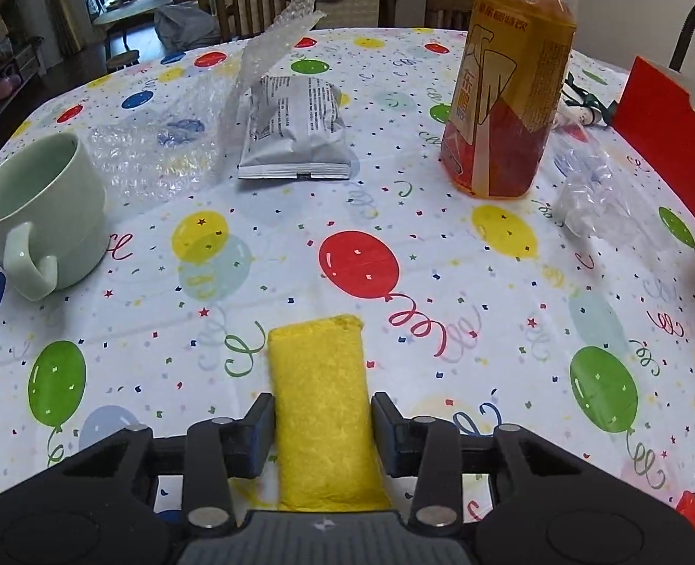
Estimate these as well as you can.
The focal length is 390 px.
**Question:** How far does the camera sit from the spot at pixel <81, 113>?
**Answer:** About 14.0 inches from the camera.

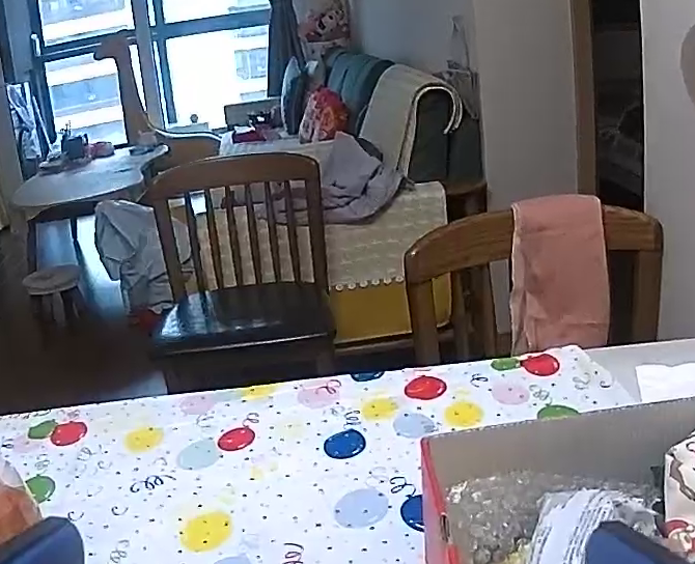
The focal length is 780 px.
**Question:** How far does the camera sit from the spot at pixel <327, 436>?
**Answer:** About 27.3 inches from the camera.

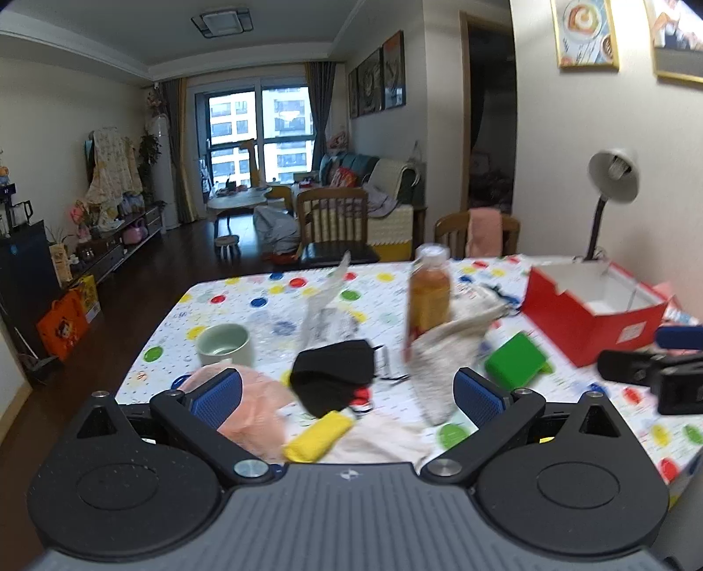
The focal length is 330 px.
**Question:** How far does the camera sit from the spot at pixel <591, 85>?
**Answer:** About 27.9 inches from the camera.

